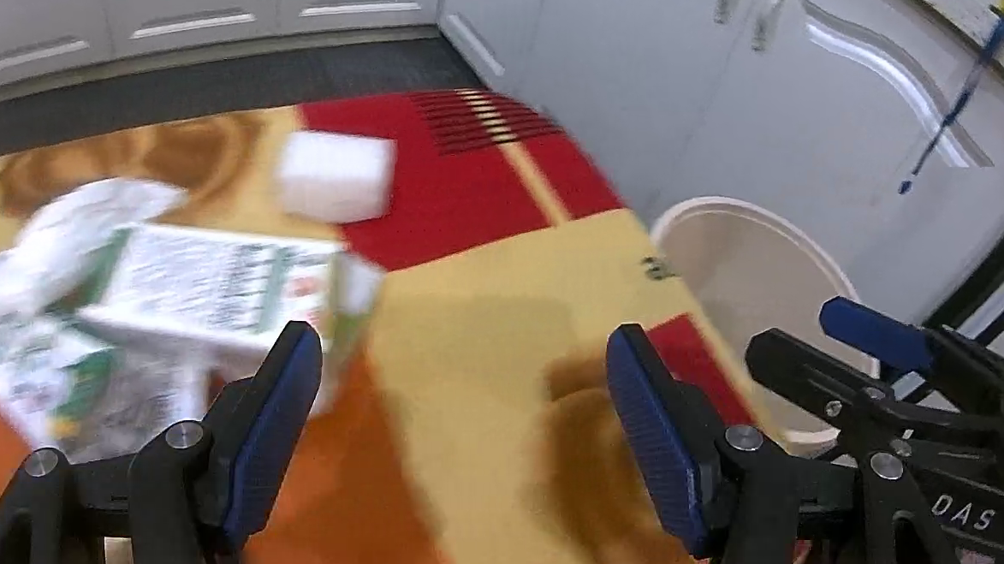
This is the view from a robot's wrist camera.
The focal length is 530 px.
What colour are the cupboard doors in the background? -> White or pale grey
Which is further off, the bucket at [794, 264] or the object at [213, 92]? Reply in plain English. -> The object at [213, 92], I'd say.
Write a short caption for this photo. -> A gripper reaches over a patterned tablecloth with packets and a small box on it, in a room with pale cupboards.
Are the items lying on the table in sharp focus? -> No, they're blurry
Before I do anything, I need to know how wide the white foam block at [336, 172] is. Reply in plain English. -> I'd put it at 62 millimetres.
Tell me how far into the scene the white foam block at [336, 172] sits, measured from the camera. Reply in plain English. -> It's roughly 268 millimetres from the lens.
